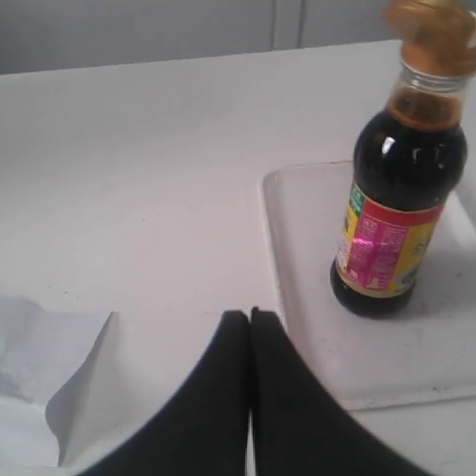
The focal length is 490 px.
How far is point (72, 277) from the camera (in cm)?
42.8
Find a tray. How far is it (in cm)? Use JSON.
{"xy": [464, 339], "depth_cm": 38.0}
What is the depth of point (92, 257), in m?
0.444
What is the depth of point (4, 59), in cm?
100.2
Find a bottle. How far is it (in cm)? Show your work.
Pixel: (411, 149)
Edges: (355, 146), (462, 170)
Size in the image = sqrt((462 - 355)^2 + (170 - 146)^2) = 110 px
Actual size ≈ 6.3 cm
Depth = focal length * actual size / size in the image = 490 * 6.3 / 110 = 28.1 cm
